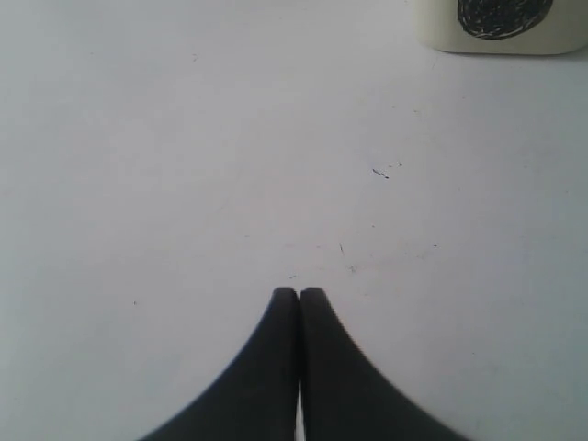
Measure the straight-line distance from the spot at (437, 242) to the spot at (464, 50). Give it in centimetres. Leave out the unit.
23.0
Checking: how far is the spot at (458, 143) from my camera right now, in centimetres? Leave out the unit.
35.2
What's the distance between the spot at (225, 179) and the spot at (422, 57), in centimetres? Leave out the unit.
22.9
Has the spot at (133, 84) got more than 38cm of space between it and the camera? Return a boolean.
true
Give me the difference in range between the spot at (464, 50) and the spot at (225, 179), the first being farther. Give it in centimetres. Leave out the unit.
6.9
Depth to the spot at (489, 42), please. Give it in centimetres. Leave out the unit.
41.3
